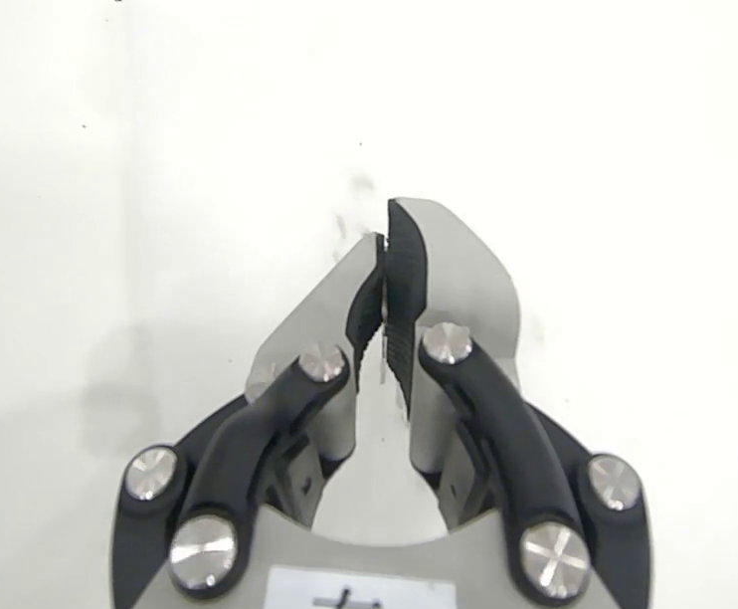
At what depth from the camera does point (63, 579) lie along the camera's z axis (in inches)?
5.73

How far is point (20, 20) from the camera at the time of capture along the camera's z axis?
153 millimetres

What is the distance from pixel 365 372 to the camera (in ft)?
0.521

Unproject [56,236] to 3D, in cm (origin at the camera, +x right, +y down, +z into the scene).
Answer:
(-10.3, -2.2, 15.1)

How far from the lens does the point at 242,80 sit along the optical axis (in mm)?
161

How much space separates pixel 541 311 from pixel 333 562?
13.0 centimetres

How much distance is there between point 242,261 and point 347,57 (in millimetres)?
86

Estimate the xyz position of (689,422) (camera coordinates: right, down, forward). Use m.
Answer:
(0.114, 0.042, 0.174)

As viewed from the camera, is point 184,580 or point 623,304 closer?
point 184,580

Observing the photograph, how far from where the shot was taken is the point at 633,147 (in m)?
0.180

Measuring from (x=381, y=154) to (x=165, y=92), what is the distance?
81mm

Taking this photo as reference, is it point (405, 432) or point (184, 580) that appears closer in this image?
point (184, 580)

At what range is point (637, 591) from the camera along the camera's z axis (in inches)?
2.50

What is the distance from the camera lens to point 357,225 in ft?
0.531

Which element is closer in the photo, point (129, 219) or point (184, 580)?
point (184, 580)

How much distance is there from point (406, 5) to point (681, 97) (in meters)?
0.120

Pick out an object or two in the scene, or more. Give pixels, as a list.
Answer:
- key (386, 342)

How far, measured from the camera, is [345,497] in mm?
156
